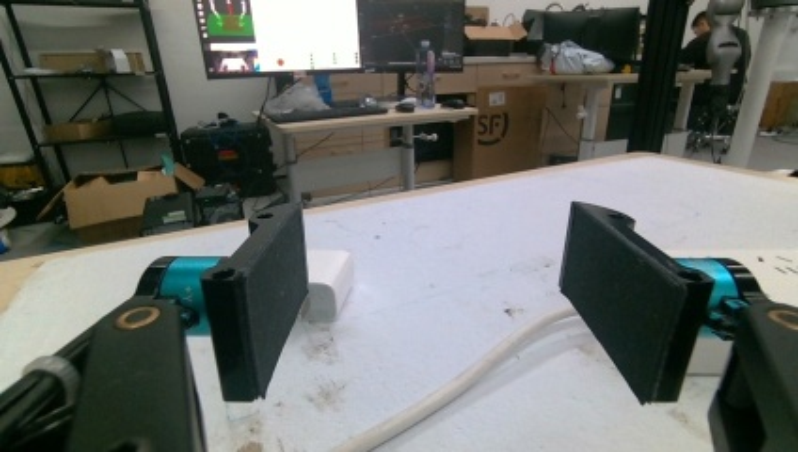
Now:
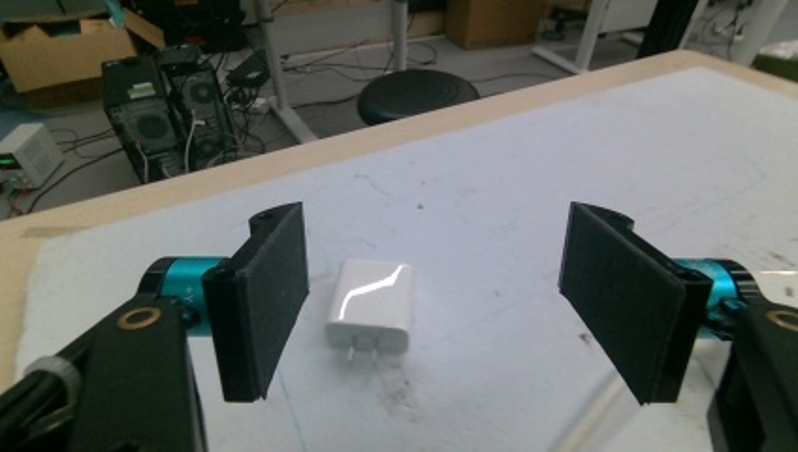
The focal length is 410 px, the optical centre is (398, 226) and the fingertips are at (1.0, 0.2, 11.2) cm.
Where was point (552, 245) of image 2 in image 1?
[491, 256]
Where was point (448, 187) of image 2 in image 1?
[406, 225]
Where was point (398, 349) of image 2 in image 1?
[327, 313]
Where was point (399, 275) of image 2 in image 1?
[339, 259]
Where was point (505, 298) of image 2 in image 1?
[438, 288]
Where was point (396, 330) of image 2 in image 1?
[324, 287]
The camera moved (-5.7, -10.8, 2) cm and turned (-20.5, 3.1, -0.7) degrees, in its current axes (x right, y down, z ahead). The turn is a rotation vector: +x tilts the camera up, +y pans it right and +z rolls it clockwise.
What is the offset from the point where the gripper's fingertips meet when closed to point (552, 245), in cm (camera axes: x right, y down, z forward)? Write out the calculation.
In image 1: (491, 256)
Lens distortion: small
With the camera's turn undone = (491, 256) rotated by (20.5, -3.1, 0.7) degrees = (471, 108)
Parallax in y = 108 - 245 = -137 px
Pixels from centre = 108 - 226 = -118 px
Depth = (focal length × move down - pixels from centre × move ahead) / parallax = (410 × (-10.8) - (-118) × 2) / (-137) = (-4428 - (-236)) / (-137) = -4192 / (-137) = 30.6 cm
Right of the camera = (x - centre x) × depth / focal length = (552 - 398) × 30.6 / 410 = 11.5 cm
Down from the camera = (y - centre y) × depth / focal length = (245 - 226) × 30.6 / 410 = 1.4 cm
Offset = (right, down, depth) - fingertips = (11.5, 1.4, 30.6) - (1.0, 0.2, 11.2) = (10.5, 1.2, 19.4) cm
Between the fingers? no
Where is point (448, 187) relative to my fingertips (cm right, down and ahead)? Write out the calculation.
In image 1: (406, 225)
Lens distortion: small
With the camera's turn undone = (406, 225) rotated by (20.5, -3.1, 0.7) degrees = (384, 71)
Parallax in y = 71 - 187 = -116 px
Pixels from centre = 71 - 226 = -155 px
Depth = (focal length × move down - pixels from centre × move ahead) / parallax = (410 × (-10.8) - (-155) × 2) / (-116) = (-4428 - (-310)) / (-116) = -4118 / (-116) = 35.5 cm
Right of the camera = (x - centre x) × depth / focal length = (448 - 398) × 35.5 / 410 = 4.3 cm
Down from the camera = (y - centre y) × depth / focal length = (187 - 226) × 35.5 / 410 = -3.4 cm
Offset = (right, down, depth) - fingertips = (4.3, -3.4, 35.5) - (1.0, 0.2, 11.2) = (3.3, -3.6, 24.3) cm
Between the fingers? no
